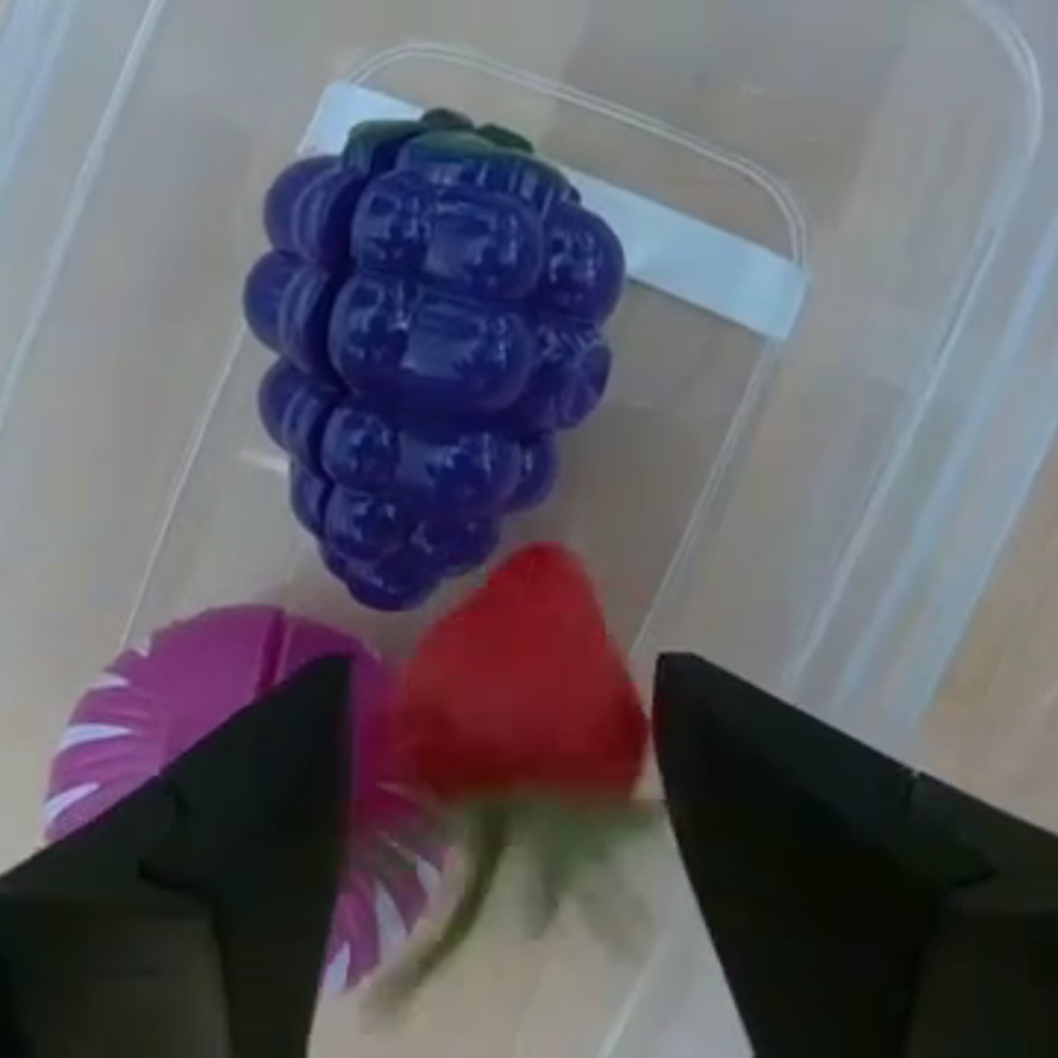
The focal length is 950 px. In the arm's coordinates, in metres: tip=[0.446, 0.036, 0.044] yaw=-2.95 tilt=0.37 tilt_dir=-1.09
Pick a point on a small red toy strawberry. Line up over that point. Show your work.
Small red toy strawberry: pixel (512, 692)
Spot straight below the gripper: (513, 694)
Gap right in the image: about 0.000 m
Gap up in the image: about 0.000 m
Image right, in the arm's axes = (cos(yaw), sin(yaw)) = (cos(-2.95), sin(-2.95)) = (-0.982, -0.190)
Image up, in the arm's axes = (-sin(yaw), cos(yaw)) = (0.190, -0.982)
Move = gap right * image right + gap up * image up = 0.000 * (-0.982, -0.190) + 0.000 * (0.190, -0.982) = (0.000, 0.000) m
Goal = tip + move = (0.446, 0.036) + (0.000, 0.000) = (0.446, 0.036) m
Distance to move = sqrt(0.000^2 + 0.000^2) = 0.000 m
Lined up already (within 0.02 m)? 0.000 < 0.02, so yes
